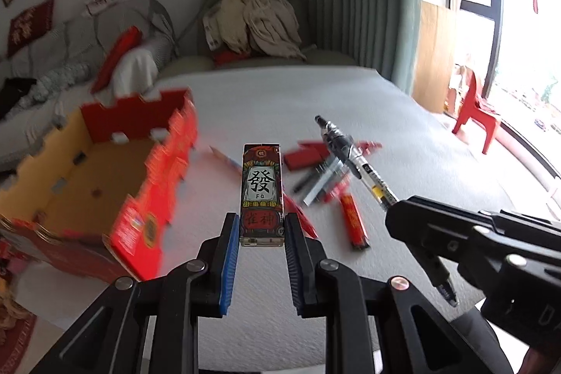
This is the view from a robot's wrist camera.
[request] If the robot picked up the small decorated box at 261,194, which horizontal direction would it need to carry it to reach the open red cardboard tray at 111,183?
[reply] Left
[request] Looking at this image, is the small decorated box at 261,194 too wide for a gripper whose fingers open to 5 centimeters? Return a boolean.
[reply] False
[request] To reach the small decorated box at 261,194, which is stationary, would the open red cardboard tray at 111,183 move closer to the camera or farther from the camera?
[reply] Closer
